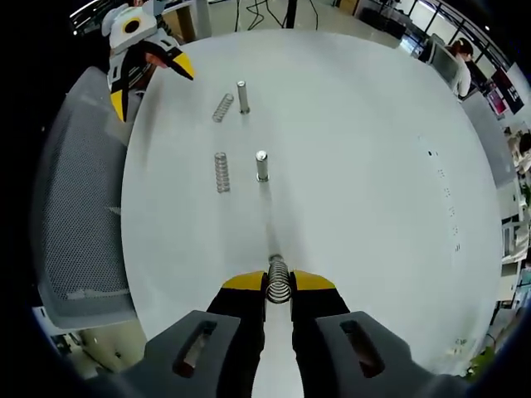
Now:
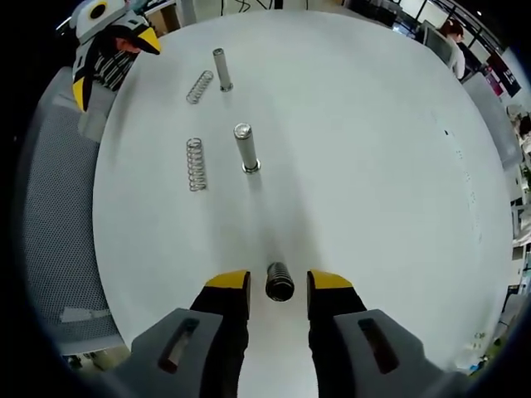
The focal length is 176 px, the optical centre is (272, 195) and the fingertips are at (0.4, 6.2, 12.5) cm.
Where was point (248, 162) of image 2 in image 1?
[261, 174]
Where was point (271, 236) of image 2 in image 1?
[274, 239]
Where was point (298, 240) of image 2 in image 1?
[295, 243]
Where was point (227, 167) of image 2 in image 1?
[245, 176]
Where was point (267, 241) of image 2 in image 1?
[271, 243]
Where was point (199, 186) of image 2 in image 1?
[224, 189]
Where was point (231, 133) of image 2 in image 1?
[250, 152]
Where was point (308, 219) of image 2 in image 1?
[303, 225]
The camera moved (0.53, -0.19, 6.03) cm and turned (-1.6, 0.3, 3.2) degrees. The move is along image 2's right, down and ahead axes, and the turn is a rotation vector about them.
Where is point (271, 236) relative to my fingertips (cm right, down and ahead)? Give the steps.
In image 1: (274, 239)
Lens distortion: too large to triangulate
Depth by eye ≈ 14.3 cm
Right of the camera = (x - centre x) * depth / focal length = (271 - 272) * 14.3 / 176 = -0.1 cm
Down from the camera = (y - centre y) * depth / focal length = (236 - 195) * 14.3 / 176 = 3.3 cm
From the fingertips = (right, down, depth) - fingertips = (-0.1, 3.3, 14.3) - (0.4, 6.2, 12.5) = (-0.5, -2.9, 1.8) cm
Between the fingers? no
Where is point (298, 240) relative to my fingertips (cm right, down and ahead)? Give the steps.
In image 1: (295, 243)
Lens distortion: too large to triangulate
Depth by eye ≈ 14.2 cm
Right of the camera = (x - centre x) * depth / focal length = (298 - 272) * 14.2 / 176 = 2.1 cm
Down from the camera = (y - centre y) * depth / focal length = (240 - 195) * 14.2 / 176 = 3.6 cm
From the fingertips = (right, down, depth) - fingertips = (2.1, 3.6, 14.2) - (0.4, 6.2, 12.5) = (1.7, -2.6, 1.7) cm
Between the fingers? no
